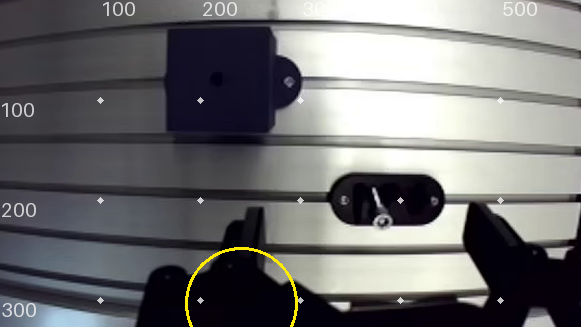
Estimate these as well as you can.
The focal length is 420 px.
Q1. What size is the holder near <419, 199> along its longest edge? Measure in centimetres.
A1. 10.5

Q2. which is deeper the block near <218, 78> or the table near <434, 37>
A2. table

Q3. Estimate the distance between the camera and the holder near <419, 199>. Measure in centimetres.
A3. 34.3

